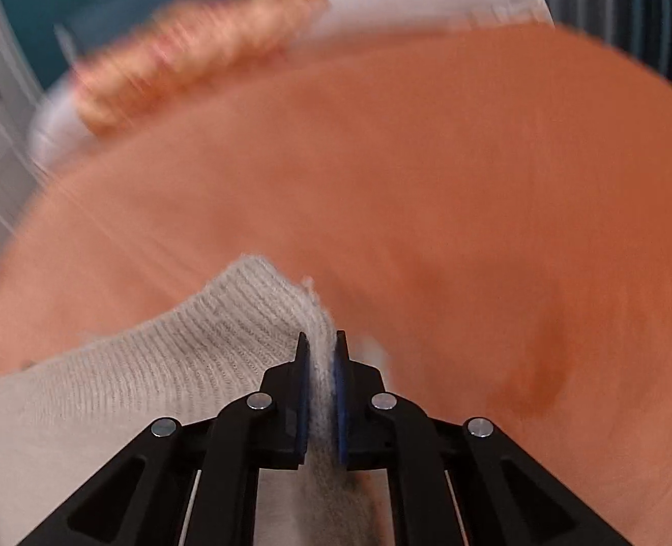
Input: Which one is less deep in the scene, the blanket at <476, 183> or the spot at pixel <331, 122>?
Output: The blanket at <476, 183>.
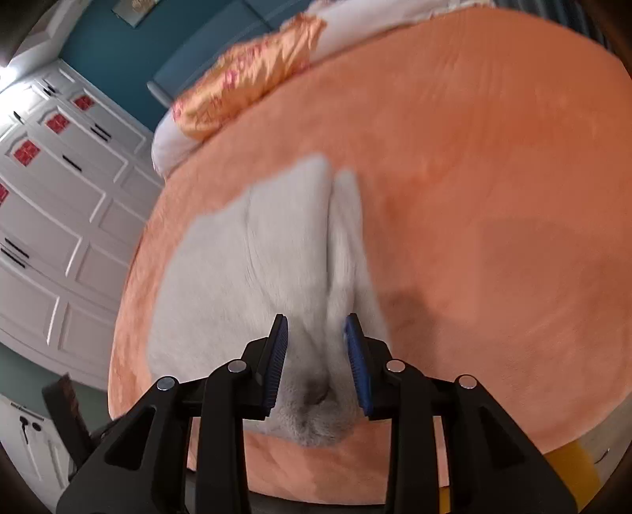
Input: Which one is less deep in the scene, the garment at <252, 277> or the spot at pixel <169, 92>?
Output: The garment at <252, 277>.
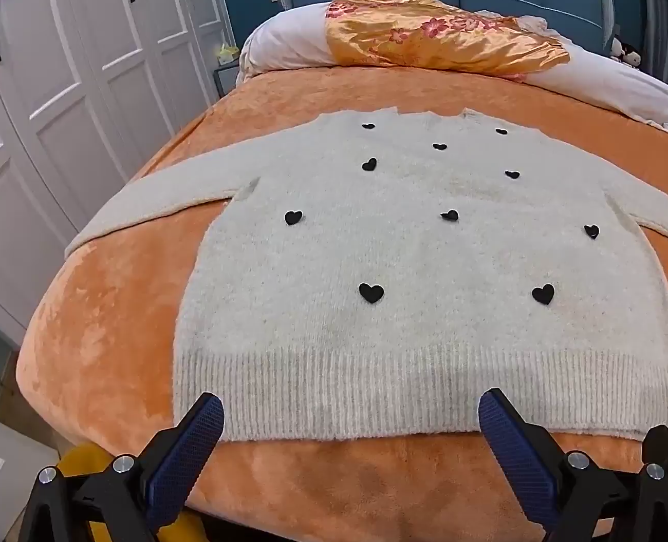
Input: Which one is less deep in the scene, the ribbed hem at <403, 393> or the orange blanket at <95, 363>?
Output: The ribbed hem.
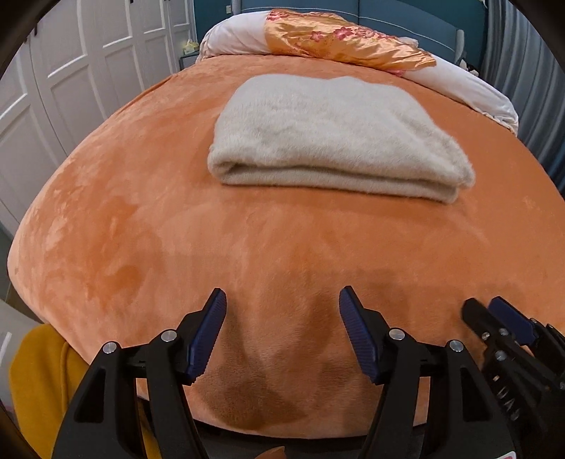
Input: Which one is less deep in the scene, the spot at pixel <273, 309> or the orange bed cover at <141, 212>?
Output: The spot at pixel <273, 309>.
